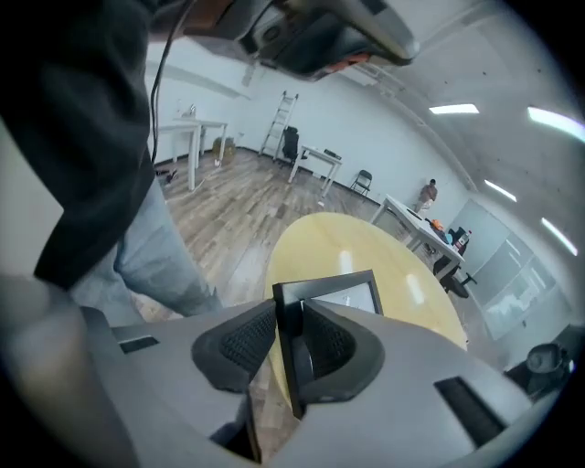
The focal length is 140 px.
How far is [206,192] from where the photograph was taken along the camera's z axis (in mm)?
1531

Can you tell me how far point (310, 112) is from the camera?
3.097 m

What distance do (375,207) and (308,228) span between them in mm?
4554

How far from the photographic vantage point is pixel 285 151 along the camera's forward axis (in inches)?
131.02

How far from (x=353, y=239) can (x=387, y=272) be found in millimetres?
122

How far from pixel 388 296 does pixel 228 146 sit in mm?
3626

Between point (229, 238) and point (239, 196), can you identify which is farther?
point (239, 196)

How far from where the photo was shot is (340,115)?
3.009 m

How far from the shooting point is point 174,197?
4.123ft

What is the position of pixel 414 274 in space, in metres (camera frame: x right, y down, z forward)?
(0.384, 0.133, 0.332)

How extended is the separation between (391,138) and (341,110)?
5.480 ft

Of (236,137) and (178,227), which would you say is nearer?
(178,227)

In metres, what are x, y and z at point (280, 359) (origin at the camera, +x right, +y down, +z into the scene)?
(-0.010, 0.135, 0.115)

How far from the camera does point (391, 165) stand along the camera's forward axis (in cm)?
348.3

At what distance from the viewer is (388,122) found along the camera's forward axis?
2818 millimetres

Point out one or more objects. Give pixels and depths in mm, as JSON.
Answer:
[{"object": "table", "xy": [366, 247], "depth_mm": 351}]

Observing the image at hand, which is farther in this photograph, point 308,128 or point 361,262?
point 308,128

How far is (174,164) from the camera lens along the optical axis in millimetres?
1766
